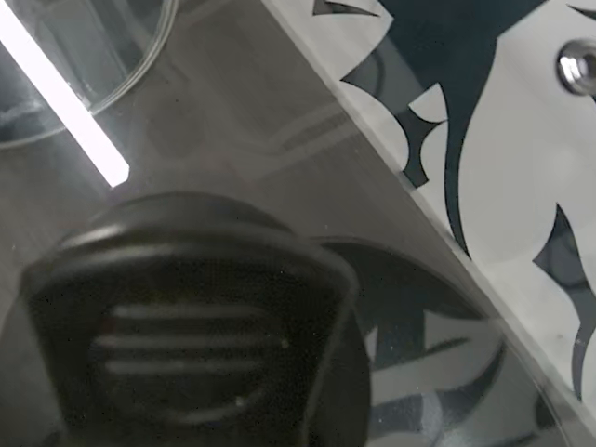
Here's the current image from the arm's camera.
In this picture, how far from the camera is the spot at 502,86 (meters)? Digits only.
0.517
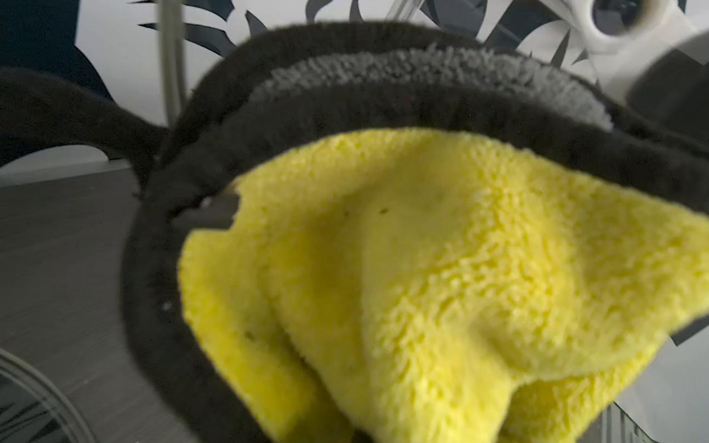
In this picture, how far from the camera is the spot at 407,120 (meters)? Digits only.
0.066
